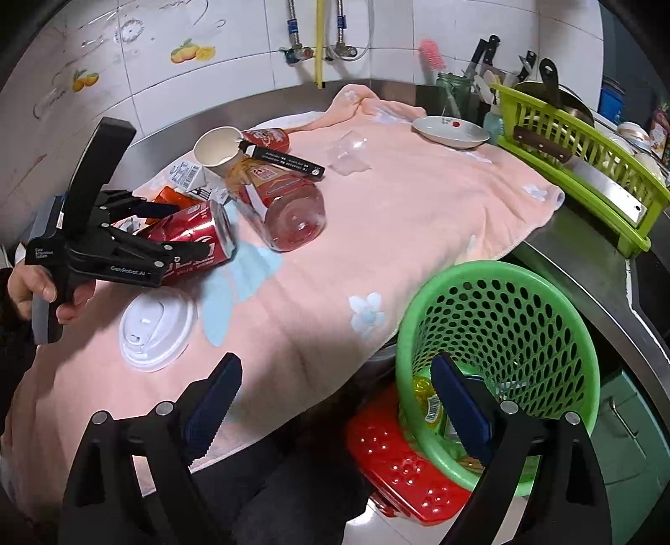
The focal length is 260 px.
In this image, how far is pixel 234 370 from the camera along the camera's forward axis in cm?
10.2

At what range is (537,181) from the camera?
0.32m

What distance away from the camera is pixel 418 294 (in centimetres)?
25.8

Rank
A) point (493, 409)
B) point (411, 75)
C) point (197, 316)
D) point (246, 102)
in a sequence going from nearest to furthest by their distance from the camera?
point (493, 409) < point (197, 316) < point (246, 102) < point (411, 75)

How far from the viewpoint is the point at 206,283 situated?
24.1cm

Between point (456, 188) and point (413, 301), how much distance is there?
0.20 meters

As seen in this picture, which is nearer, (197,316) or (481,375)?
(197,316)

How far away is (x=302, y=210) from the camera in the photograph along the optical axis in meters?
0.24

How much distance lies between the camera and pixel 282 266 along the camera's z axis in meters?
0.25

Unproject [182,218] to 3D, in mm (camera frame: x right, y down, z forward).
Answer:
(-148, -64, 216)

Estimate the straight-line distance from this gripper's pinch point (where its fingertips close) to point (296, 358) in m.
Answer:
0.07

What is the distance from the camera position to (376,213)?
0.29 meters

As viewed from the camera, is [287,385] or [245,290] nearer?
[287,385]

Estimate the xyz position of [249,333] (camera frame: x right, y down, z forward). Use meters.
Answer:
(-0.069, 0.041, 0.202)

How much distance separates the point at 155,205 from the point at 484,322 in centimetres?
46.4

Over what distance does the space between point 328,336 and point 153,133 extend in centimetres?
53.8

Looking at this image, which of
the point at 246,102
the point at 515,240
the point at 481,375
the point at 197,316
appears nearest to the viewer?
the point at 197,316

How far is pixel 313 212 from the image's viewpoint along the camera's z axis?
24.8cm

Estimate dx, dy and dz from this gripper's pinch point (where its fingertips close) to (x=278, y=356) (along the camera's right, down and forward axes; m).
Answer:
(-0.043, 0.019, 0.061)

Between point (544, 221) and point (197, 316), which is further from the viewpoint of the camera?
point (544, 221)

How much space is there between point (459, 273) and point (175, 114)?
61.3cm

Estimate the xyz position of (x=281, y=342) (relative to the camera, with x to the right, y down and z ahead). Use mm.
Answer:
(-41, 46, 197)

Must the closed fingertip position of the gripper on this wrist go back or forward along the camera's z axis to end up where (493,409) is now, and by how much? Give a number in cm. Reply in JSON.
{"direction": "back", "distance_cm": 6.3}

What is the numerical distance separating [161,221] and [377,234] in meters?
0.23

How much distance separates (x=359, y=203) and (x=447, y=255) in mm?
124

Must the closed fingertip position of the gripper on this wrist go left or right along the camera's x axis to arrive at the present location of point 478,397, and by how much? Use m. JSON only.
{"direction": "right", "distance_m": 0.050}

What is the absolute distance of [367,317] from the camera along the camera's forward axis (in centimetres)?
21.6
